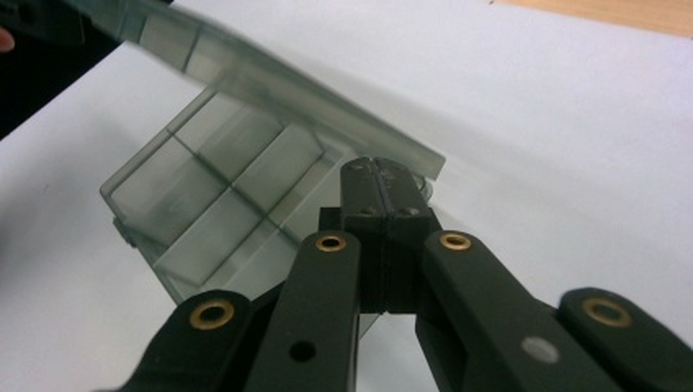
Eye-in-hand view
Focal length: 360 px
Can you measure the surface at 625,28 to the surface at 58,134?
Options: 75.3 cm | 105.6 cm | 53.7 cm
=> 53.7 cm
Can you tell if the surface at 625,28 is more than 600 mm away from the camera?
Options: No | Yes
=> No
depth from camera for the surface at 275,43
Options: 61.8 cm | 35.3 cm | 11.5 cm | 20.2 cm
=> 35.3 cm
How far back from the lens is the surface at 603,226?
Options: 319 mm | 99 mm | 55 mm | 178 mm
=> 178 mm
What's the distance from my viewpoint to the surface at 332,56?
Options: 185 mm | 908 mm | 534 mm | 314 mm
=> 314 mm
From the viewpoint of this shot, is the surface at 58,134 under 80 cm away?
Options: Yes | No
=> Yes
